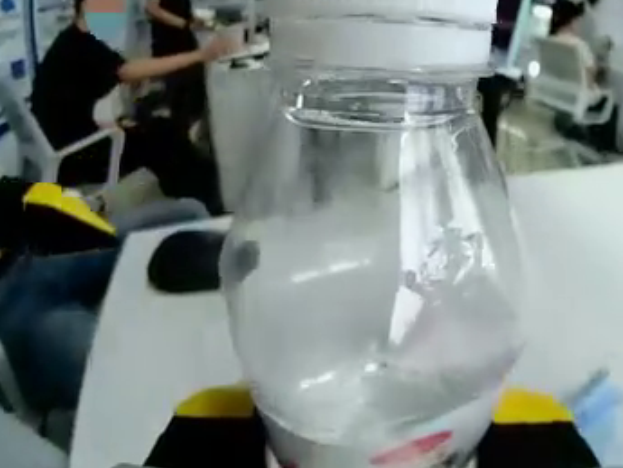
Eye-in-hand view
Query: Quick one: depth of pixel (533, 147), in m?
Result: 2.644 m or so.
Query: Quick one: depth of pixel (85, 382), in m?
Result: 0.231 m or so.
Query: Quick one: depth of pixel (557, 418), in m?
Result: 0.075 m or so.
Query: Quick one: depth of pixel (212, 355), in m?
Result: 0.254 m or so.
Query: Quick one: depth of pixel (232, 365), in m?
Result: 0.246 m or so.
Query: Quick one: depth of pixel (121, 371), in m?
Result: 0.241 m or so.
